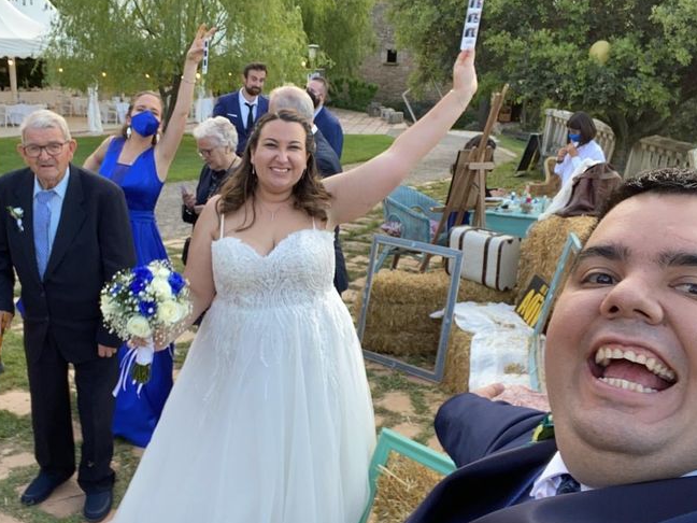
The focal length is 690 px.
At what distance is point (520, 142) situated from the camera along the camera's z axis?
28588 millimetres

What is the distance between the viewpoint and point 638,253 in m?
1.20

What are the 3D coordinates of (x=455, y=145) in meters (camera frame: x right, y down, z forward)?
(3.79, -4.13, 24.93)

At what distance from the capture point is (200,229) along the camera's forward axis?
134 inches

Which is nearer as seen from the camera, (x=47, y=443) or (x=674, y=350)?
(x=674, y=350)

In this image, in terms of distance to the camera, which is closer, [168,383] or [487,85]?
[168,383]

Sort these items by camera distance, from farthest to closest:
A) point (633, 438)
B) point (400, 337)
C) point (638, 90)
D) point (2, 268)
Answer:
point (638, 90), point (400, 337), point (2, 268), point (633, 438)

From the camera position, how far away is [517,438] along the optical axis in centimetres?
172

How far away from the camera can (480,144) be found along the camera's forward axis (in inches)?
284

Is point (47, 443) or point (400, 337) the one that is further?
point (400, 337)

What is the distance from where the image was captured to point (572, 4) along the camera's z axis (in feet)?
36.9

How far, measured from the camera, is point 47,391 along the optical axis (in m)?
3.86

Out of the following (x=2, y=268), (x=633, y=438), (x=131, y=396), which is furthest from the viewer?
(x=131, y=396)

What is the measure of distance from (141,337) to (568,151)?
7844mm

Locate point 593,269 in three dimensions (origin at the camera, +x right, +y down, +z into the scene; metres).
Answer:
(0.43, 0.01, 1.26)

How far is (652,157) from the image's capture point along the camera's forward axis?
41.4ft

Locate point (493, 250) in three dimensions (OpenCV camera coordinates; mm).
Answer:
(1327, -105, 6496)

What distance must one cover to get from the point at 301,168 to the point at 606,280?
7.53ft

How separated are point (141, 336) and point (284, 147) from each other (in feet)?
3.69

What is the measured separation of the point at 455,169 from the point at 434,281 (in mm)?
1984

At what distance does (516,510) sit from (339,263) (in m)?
4.35

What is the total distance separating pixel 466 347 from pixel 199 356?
9.15ft

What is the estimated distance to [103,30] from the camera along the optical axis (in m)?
17.4
